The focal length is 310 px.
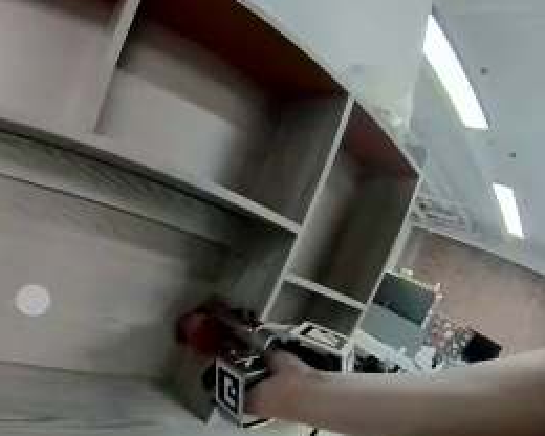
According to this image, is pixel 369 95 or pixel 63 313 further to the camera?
pixel 369 95

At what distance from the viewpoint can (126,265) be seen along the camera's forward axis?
44.6 centimetres

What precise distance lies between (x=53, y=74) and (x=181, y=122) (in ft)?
0.62

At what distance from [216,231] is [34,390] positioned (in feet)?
1.25

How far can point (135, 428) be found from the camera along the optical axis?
1.119ft

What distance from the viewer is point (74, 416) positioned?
297mm

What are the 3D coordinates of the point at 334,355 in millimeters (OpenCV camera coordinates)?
(72, 138, 331)

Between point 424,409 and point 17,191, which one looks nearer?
point 424,409

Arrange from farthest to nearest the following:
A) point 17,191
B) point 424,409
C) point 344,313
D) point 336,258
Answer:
point 336,258 > point 344,313 > point 17,191 > point 424,409

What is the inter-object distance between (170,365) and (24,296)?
0.31 m

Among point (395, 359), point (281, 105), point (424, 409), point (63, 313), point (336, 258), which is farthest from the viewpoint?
point (395, 359)

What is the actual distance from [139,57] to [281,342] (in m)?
0.42

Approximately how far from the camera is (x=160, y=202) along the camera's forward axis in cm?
45.8

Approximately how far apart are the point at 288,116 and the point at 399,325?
2439 mm

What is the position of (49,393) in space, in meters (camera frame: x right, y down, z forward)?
(-0.297, 0.232, 0.312)

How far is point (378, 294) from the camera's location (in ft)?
9.49

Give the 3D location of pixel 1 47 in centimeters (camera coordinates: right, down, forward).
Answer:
(-29.5, -24.6, 30.3)

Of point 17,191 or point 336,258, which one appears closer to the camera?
point 17,191

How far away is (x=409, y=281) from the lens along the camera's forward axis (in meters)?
2.77

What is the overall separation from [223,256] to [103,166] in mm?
259

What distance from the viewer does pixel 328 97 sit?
0.53 m

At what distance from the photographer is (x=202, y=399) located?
0.47m

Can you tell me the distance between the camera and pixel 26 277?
34.2 cm
